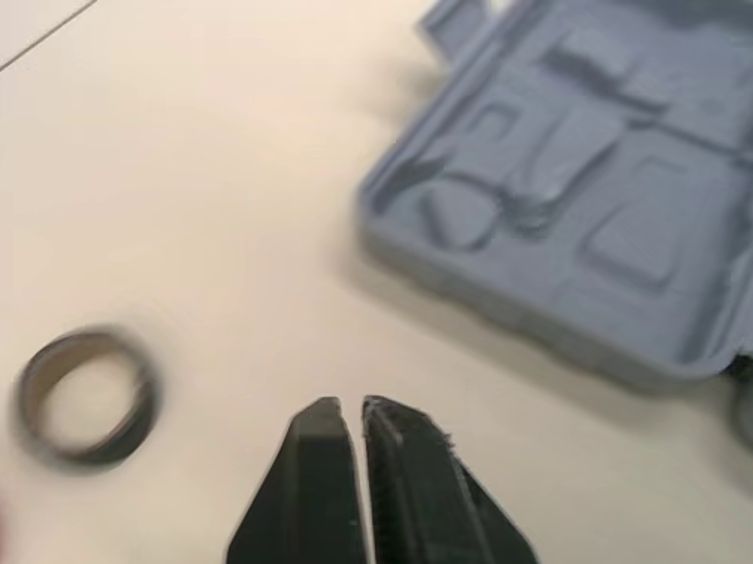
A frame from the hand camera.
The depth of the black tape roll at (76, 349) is 18.3 cm.
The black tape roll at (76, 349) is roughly 4.3 cm across.
